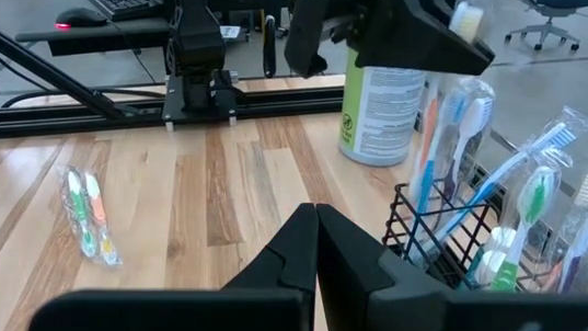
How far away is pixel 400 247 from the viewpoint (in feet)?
1.124

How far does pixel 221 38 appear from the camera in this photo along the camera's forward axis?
1.776ft

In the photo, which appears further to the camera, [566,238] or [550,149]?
[550,149]

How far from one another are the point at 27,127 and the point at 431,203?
1.997ft

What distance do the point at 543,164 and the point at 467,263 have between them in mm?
141

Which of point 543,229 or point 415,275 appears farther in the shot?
point 543,229

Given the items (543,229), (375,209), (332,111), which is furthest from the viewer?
(332,111)

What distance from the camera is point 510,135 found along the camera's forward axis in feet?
7.384

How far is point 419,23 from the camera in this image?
22.5cm

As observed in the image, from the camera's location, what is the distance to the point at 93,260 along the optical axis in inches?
14.51

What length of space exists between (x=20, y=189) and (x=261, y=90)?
1.425 ft

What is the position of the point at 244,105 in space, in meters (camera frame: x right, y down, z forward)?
(-0.089, -0.108, 0.636)

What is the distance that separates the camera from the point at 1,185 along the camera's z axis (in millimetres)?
458

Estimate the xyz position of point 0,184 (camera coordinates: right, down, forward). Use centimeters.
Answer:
(-39.4, 2.6, 46.0)

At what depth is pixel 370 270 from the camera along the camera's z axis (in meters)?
0.065

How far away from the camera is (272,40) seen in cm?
144.0

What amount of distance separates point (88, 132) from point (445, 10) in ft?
1.840

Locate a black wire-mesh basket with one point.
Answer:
(446,237)
